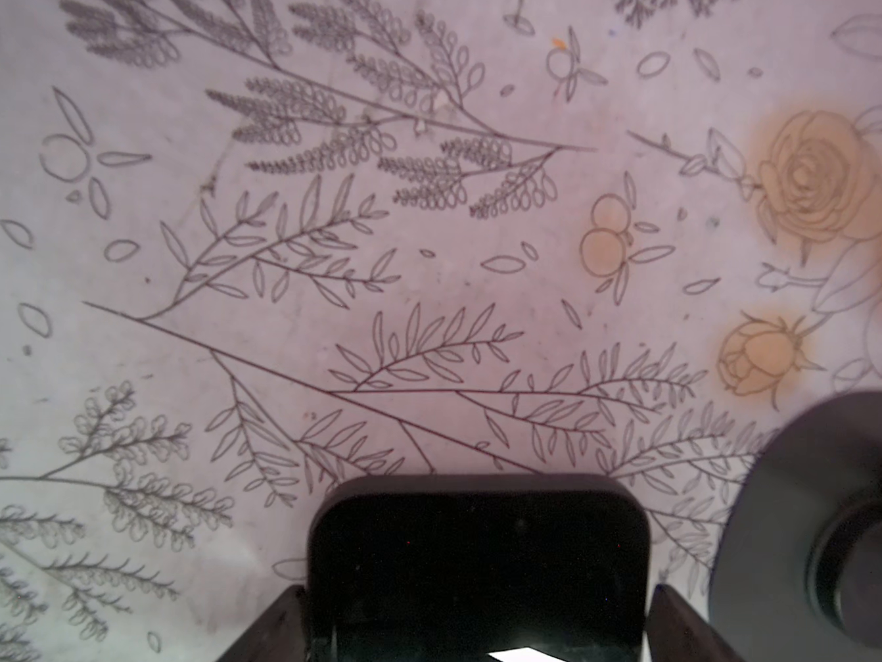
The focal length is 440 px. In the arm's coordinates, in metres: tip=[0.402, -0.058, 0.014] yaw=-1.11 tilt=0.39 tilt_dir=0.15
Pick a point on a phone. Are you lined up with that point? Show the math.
Phone: pixel (475, 581)
Where the gripper would land: (478, 611)
Gap right in the picture ≈ 0.000 m
Gap up in the picture ≈ 0.007 m
Picture right, in the arm's axes = (cos(yaw), sin(yaw)) = (cos(-1.11), sin(-1.11)) = (0.445, -0.896)
Picture up, in the arm's axes = (-sin(yaw), cos(yaw)) = (0.896, 0.445)
Move = gap right · picture right + gap up · picture up = 0.000 · (0.445, -0.896) + 0.007 · (0.896, 0.445) = (0.006, 0.003) m
Target = tip + move = (0.402, -0.058) + (0.006, 0.003) = (0.408, -0.055) m
Distance to move = √(0.006² + 0.003²) = 0.007 m
Lined up (within 0.02 m)? 0.007 < 0.02, so yes
